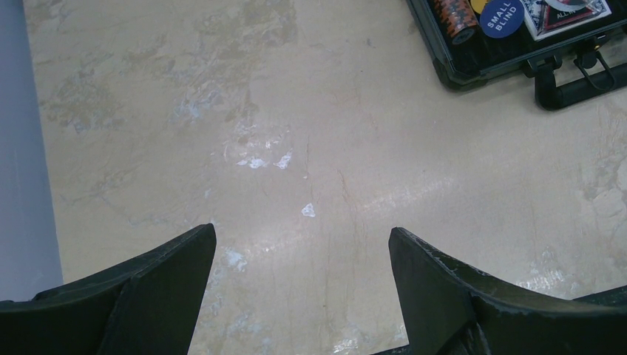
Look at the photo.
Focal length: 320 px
### Is the black case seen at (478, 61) on the gripper's right or left side?
A) left
B) right
B

### How far forward is the handle, measured from the fingertips along where the gripper points?
A) 692 mm
B) 233 mm
C) 402 mm
D) 135 mm
B

### Given the gripper's current pointing direction, how far ahead of the fingertips is the black case?
A) 277 mm
B) 137 mm
C) 1140 mm
D) 562 mm
A

